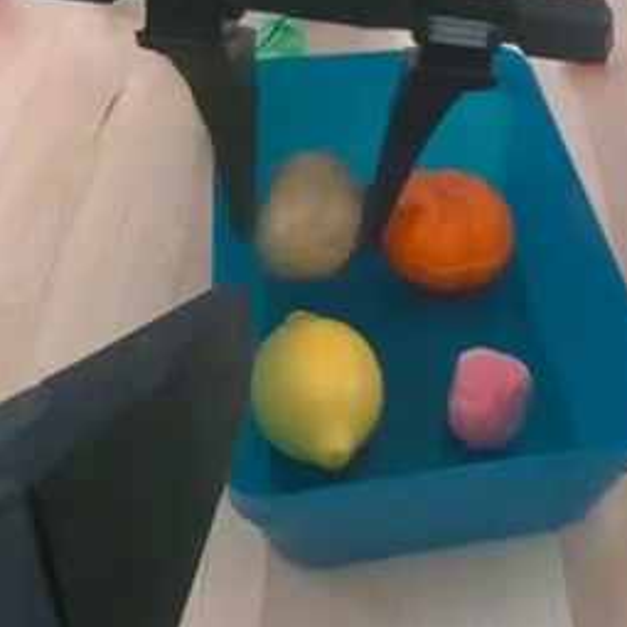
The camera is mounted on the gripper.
### If the arm must approach the teal tupperware from the side without crossing over the orange fruit at 448,232 in the image, should it come from the left or right?
a. right
b. left
a. right

### If I poke the teal tupperware on its left side, will it slide toward the centre of the photo?
a. no
b. yes
a. no

